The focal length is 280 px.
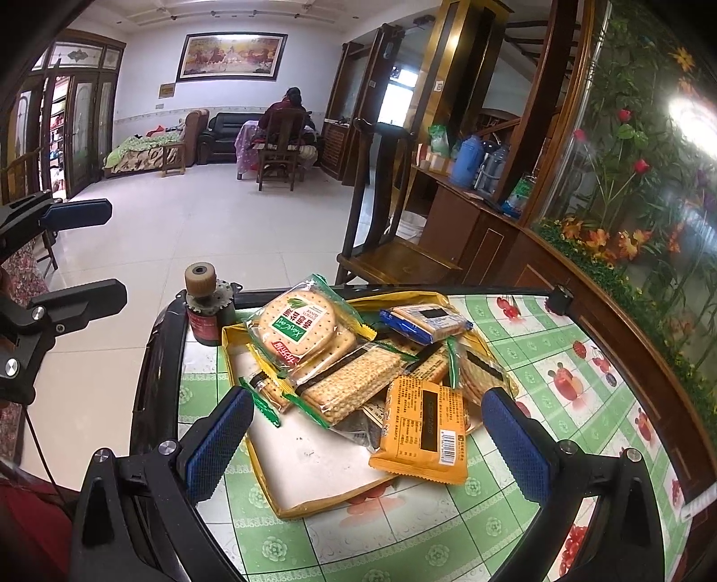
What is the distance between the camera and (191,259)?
5.308ft

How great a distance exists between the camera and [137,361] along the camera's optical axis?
0.978m

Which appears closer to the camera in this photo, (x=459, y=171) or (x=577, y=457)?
(x=577, y=457)

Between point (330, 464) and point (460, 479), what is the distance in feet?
0.364

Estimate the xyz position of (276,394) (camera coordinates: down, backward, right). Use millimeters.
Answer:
(79, -235, -82)

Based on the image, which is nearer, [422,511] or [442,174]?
[422,511]

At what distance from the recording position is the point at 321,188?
3247 mm

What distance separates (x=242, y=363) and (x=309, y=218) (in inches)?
93.98

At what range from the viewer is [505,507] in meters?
0.201

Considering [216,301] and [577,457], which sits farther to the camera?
[216,301]

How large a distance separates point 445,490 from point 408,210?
2.163 m

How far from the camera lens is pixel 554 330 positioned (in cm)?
49.1

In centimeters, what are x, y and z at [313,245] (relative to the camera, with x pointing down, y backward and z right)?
(-49.0, -207.5, -40.5)

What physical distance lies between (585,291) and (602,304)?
0.104 meters

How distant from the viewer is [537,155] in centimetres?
121.5

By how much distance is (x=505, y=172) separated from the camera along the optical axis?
1299 millimetres

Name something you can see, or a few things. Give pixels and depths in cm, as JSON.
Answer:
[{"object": "table", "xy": [529, 367], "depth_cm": 38.0}, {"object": "orange pack", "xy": [424, 431], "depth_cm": 19.8}, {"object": "long cracker pack", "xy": [347, 385], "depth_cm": 20.9}, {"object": "shallow yellow cardboard tray", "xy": [331, 501], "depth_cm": 16.6}, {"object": "blue pack", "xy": [424, 319], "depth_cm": 28.9}, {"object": "round cracker pack", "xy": [299, 328], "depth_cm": 24.0}]

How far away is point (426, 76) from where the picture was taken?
1.603 m
